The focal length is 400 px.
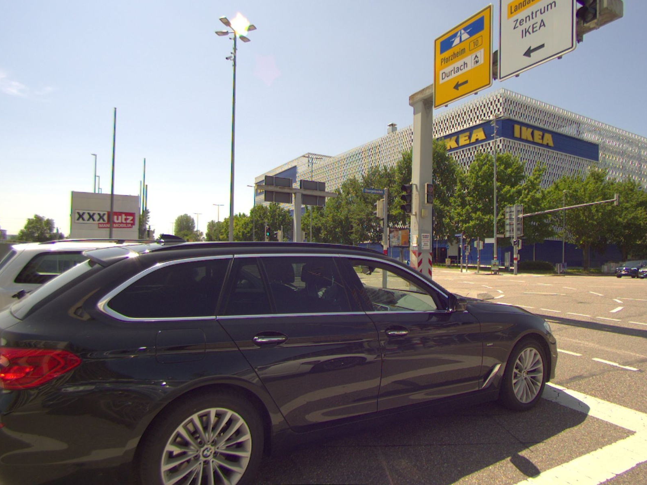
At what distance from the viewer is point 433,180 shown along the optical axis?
6318 centimetres

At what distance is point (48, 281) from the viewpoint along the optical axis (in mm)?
2164

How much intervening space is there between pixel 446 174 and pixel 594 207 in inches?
784

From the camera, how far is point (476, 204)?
171 feet

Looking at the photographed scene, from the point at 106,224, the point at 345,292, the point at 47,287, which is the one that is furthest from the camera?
the point at 106,224

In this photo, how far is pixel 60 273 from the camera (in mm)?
2179

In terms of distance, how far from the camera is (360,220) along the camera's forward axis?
7180 centimetres

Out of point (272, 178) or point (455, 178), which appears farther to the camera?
point (455, 178)

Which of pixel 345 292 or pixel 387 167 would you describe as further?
pixel 387 167

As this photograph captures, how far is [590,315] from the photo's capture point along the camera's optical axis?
8.90 m

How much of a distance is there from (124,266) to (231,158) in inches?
869

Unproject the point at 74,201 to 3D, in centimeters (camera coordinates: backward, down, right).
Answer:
(-3237, -324, -2018)

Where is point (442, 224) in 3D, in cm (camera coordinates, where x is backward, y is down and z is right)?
(-5688, -246, 1707)

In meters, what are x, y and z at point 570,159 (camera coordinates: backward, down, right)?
(-78.49, -15.81, 48.65)

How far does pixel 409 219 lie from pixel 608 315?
519 cm

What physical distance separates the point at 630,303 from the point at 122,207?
3451 cm

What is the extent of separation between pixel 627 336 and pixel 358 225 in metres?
64.2

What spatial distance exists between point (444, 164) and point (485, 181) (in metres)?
9.98

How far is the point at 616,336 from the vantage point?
21.9ft

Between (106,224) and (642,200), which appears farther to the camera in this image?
(642,200)

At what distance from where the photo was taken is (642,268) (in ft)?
106

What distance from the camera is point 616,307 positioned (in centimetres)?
1026

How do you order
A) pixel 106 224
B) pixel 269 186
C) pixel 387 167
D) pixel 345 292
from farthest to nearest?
1. pixel 387 167
2. pixel 106 224
3. pixel 269 186
4. pixel 345 292
